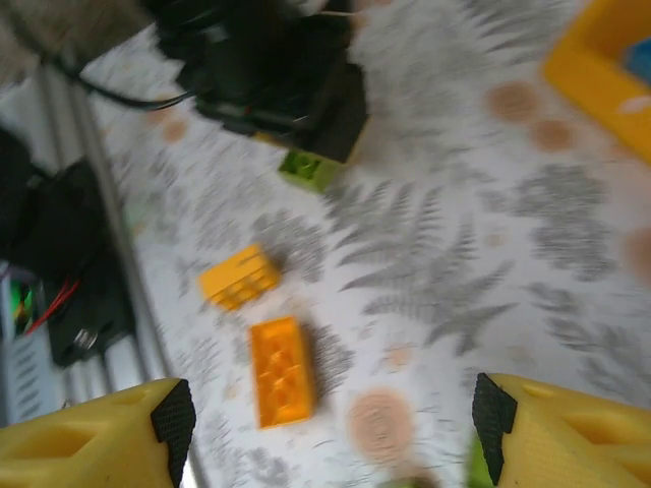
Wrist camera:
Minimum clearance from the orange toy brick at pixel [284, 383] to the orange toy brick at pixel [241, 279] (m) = 0.024
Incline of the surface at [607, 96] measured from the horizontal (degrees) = 48
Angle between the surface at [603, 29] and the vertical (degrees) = 3
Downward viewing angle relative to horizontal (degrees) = 62
